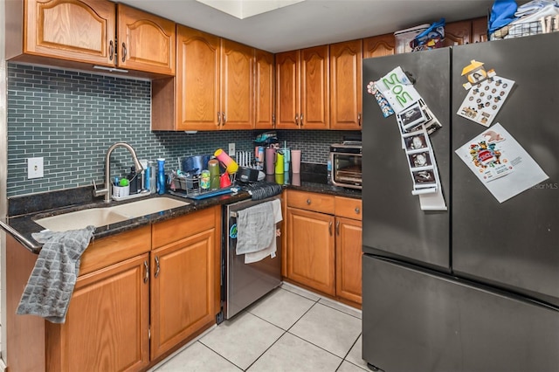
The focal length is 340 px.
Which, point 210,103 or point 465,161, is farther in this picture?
point 210,103

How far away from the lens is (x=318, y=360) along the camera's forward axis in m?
1.97

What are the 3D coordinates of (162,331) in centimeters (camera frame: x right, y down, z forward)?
(-65, 82, 189)

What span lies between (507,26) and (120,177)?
2345 millimetres

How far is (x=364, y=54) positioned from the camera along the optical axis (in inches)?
99.4

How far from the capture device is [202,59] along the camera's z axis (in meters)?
2.37

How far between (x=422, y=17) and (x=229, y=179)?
1.68 metres

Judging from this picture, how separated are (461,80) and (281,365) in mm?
1728

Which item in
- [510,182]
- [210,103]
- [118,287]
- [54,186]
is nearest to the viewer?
[510,182]

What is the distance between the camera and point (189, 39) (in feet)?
7.47

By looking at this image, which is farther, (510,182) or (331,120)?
(331,120)

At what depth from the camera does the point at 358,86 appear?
2574 millimetres

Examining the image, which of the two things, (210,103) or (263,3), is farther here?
(210,103)

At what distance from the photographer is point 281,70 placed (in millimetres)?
3025

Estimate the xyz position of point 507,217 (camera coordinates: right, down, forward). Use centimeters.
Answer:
(93, 13, 138)

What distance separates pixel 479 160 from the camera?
142cm

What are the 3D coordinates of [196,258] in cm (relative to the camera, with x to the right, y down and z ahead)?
(-51, 45, 206)

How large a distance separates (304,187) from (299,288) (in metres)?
0.88

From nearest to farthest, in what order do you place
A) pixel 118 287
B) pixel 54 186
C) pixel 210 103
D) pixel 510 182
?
1. pixel 510 182
2. pixel 118 287
3. pixel 54 186
4. pixel 210 103

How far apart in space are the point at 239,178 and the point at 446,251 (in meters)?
1.65

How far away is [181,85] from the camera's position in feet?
7.36

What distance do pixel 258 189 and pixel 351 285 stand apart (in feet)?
3.23

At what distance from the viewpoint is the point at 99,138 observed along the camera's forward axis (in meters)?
2.11
